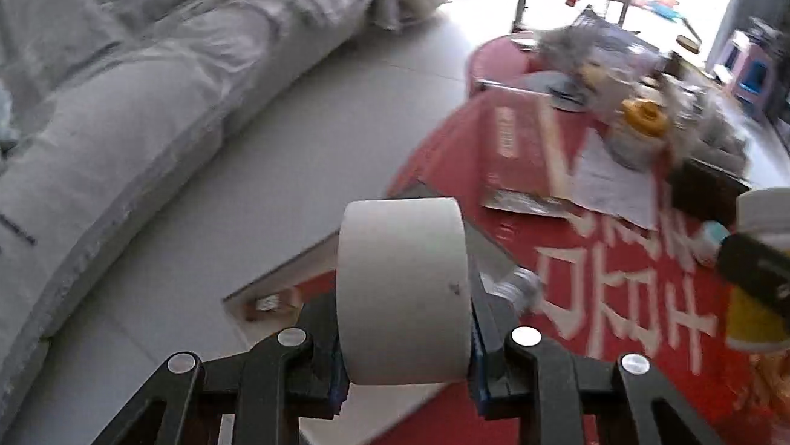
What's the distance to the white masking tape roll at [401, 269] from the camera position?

7.8 centimetres

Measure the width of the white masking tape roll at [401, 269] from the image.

2.9 centimetres

